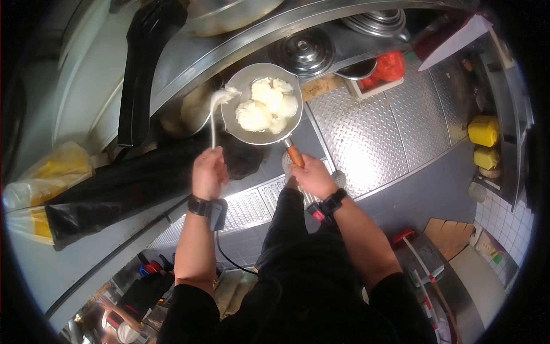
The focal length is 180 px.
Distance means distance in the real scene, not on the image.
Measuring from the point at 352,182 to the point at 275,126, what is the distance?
0.96 m

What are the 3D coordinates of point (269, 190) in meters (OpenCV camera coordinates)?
(-0.007, 0.164, 1.347)

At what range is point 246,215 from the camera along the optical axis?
1.44m

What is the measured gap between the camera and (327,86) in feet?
3.03

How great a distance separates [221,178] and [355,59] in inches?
25.48

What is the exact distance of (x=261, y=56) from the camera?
23.11 inches

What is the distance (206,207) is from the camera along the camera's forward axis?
35.6 cm

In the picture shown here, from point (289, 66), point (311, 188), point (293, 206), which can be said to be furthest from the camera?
point (293, 206)

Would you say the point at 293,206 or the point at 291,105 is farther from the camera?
the point at 293,206

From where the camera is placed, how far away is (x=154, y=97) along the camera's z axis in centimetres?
25.0

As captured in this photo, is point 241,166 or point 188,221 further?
point 241,166

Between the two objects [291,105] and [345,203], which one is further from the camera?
[291,105]

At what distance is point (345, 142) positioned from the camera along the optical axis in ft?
3.73

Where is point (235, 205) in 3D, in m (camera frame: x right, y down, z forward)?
(-0.288, 0.303, 1.429)

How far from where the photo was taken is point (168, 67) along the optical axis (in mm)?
234

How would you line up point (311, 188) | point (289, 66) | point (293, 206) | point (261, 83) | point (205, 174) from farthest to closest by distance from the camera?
point (293, 206), point (289, 66), point (261, 83), point (311, 188), point (205, 174)

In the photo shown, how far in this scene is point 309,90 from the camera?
36.75 inches

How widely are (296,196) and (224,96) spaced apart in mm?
626

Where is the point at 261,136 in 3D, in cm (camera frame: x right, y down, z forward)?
(-2.4, -8.8, 48.4)

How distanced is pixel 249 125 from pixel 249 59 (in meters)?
0.35

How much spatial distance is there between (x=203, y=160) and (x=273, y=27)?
0.942 ft

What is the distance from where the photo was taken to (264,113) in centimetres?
45.1

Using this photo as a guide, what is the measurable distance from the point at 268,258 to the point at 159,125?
60.4 cm
